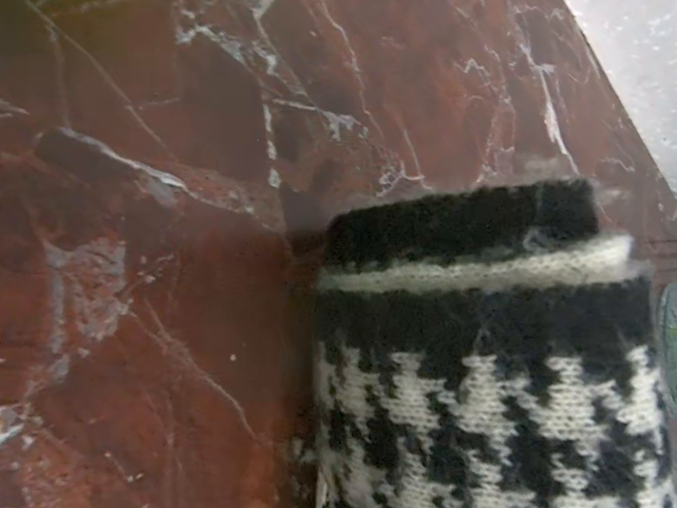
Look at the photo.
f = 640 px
The spot at (20,461) is less than 300 millimetres from camera, true? -> yes
The spot at (202,361) is less than 140 millimetres from camera, true? -> no
The spot at (42,40) is less than 300 millimetres from camera, true? -> yes
The spot at (391,286) is less than 400 millimetres from camera, true? -> yes
The spot at (354,506) is less than 130 millimetres from camera, true? -> no
